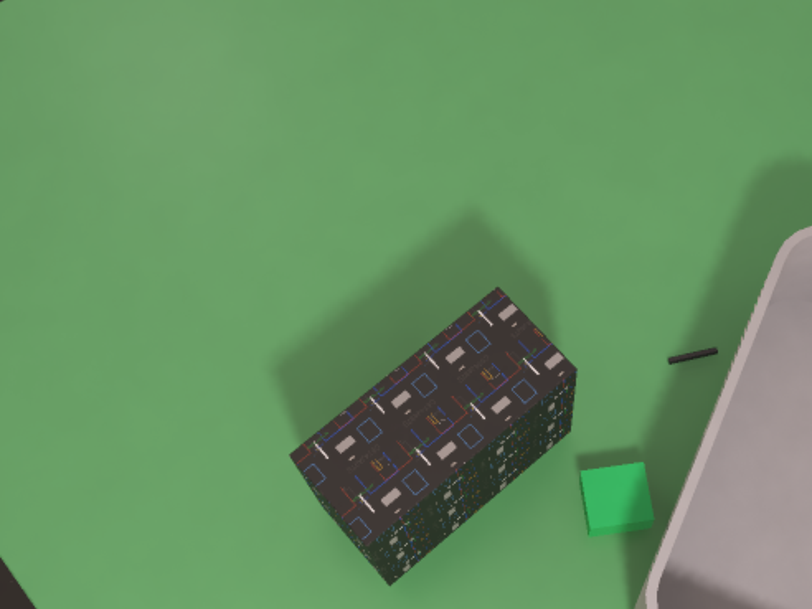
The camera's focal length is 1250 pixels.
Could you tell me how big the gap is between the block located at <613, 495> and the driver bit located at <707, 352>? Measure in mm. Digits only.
111
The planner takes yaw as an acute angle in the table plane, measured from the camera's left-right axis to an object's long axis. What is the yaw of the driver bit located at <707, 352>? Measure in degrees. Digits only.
11
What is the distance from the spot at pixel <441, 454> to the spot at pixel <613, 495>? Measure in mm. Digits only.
202
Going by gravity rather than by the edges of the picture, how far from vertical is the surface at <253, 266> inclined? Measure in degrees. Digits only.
90
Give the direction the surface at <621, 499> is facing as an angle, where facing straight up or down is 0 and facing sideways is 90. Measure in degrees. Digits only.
0
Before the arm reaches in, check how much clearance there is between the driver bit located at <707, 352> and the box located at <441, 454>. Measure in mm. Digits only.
117
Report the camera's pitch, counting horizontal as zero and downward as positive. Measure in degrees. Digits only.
66
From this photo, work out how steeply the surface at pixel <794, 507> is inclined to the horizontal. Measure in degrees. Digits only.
0
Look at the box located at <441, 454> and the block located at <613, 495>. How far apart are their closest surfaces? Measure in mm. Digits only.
41
